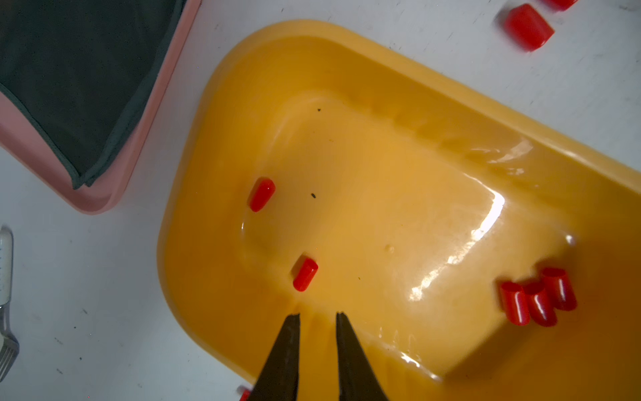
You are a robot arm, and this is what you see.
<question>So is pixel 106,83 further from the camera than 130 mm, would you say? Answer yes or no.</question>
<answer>yes</answer>
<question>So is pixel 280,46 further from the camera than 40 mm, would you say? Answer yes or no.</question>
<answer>yes</answer>
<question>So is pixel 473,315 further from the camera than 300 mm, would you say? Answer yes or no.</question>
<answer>no</answer>
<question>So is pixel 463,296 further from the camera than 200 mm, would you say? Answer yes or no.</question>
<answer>no</answer>
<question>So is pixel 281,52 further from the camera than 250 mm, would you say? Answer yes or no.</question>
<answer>no</answer>
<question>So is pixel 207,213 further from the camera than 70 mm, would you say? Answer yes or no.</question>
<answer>yes</answer>
